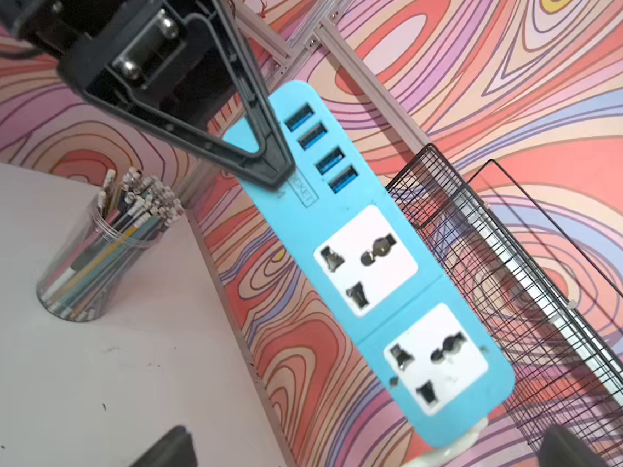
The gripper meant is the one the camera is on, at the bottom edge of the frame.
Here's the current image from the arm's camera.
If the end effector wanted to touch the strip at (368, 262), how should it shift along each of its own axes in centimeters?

right 0 / up 1 / forward 8

